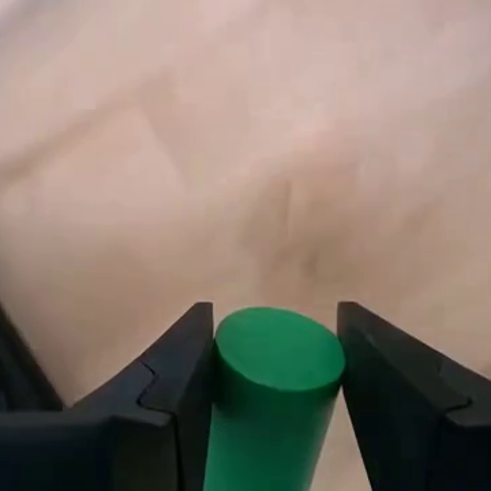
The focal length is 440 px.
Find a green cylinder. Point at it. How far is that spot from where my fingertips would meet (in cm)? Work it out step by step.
Where the fingertips would meet: pixel (270, 327), depth ≈ 11.0 cm
Green cylinder: pixel (266, 389), depth ≈ 8.0 cm
Forward = object depth - fingertip depth = 8.0 - 11.0 = -3.0 cm
Right of the fingertips ≈ -0.3 cm
Down from the fingertips ≈ 0.6 cm
Distance = √(forward² + right² + down²) = √((-3.0)² + (-0.3)² + 0.6²) = 3.1 cm
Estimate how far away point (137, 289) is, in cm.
21.7
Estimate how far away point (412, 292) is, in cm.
19.3
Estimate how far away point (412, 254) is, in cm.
19.0
